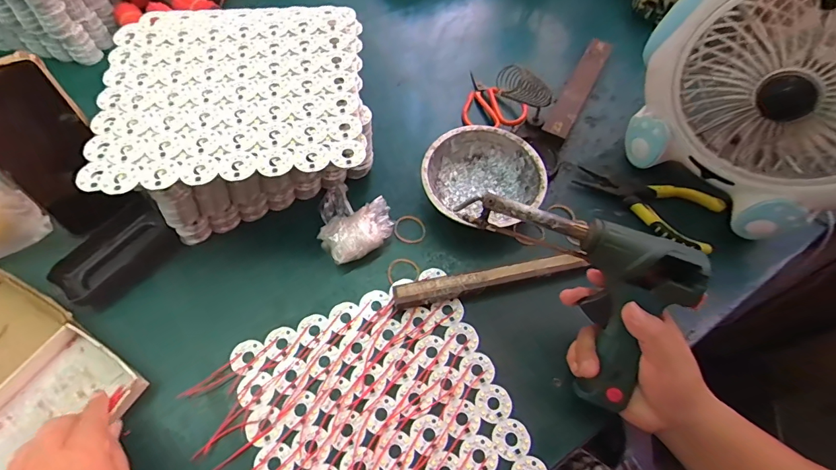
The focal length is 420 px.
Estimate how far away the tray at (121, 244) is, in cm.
42.3
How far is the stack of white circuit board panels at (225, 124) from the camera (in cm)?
45.3
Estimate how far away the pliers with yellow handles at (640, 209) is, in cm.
47.1
